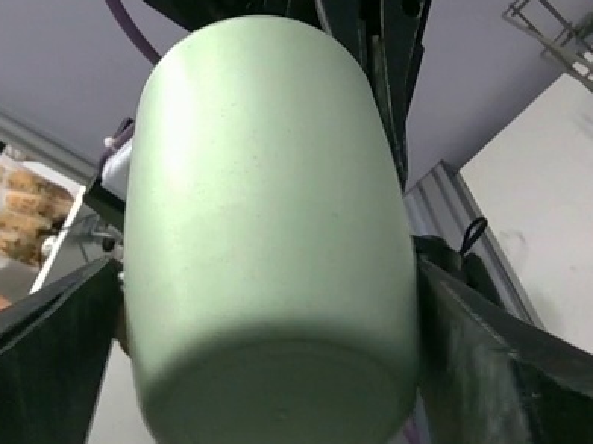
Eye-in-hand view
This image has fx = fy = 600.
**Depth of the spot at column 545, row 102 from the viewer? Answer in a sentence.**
The camera depth at the spot at column 545, row 102 is 76.4 centimetres.

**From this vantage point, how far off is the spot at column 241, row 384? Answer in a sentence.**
From where the picture was taken, the spot at column 241, row 384 is about 11.2 centimetres away.

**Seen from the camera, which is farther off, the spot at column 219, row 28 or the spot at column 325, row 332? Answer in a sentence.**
Of the spot at column 219, row 28 and the spot at column 325, row 332, the more remote from the camera is the spot at column 219, row 28.

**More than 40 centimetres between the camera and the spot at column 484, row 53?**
Yep.

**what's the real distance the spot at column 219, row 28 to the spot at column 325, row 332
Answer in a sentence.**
Going straight from the spot at column 219, row 28 to the spot at column 325, row 332 covers 9.5 centimetres.

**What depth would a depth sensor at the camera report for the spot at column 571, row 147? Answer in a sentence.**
The depth of the spot at column 571, row 147 is 68.9 centimetres.

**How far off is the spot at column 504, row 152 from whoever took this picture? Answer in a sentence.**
The camera sees the spot at column 504, row 152 at a depth of 78.1 centimetres.

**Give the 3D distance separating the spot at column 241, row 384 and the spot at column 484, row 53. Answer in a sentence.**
The Euclidean distance from the spot at column 241, row 384 to the spot at column 484, row 53 measures 75.8 centimetres.

